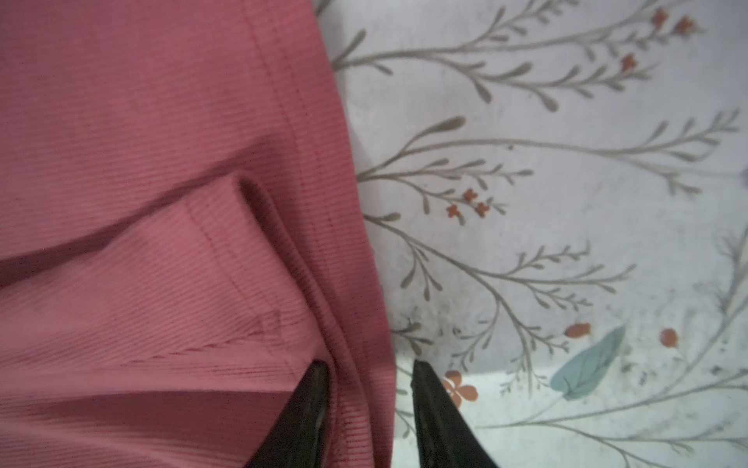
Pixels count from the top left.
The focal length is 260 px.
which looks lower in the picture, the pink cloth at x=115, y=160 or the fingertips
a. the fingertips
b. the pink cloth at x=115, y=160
a

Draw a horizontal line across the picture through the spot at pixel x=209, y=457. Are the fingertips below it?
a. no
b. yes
a

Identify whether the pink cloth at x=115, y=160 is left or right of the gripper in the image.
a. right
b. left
b

